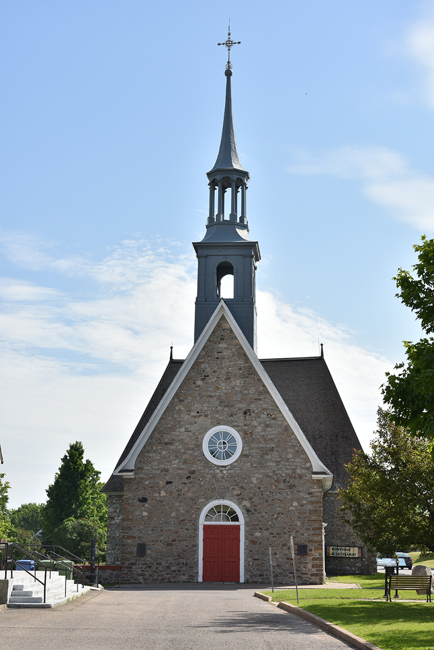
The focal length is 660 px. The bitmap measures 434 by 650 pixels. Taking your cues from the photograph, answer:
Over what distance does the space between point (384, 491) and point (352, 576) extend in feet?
42.7

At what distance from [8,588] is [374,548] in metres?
9.82

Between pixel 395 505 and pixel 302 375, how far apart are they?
1681 centimetres

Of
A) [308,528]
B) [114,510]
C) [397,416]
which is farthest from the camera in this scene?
[114,510]

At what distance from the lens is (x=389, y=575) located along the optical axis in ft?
56.1

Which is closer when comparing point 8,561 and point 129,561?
point 8,561

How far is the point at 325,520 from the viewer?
29.3 metres

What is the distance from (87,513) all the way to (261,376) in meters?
44.6

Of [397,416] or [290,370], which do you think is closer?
[397,416]

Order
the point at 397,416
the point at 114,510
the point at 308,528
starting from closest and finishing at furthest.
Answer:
the point at 397,416 → the point at 308,528 → the point at 114,510

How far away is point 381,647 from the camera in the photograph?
908 centimetres

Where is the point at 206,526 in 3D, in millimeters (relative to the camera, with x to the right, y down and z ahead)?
(-390, 7248, 23922)

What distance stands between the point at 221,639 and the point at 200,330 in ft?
65.8

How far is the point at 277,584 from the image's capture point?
2312cm

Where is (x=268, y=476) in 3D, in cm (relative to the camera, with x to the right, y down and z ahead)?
(186, 550, 2406)

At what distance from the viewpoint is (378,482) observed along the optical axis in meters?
17.2

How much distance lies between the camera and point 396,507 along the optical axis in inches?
663

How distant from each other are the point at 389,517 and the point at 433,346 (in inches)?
232

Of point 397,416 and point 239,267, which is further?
point 239,267

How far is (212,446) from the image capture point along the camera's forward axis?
80.9 feet

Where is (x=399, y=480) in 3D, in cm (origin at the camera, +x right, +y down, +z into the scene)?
(467, 399, 1700)

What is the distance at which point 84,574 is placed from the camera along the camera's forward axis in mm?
20547

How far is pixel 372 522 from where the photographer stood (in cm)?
1745
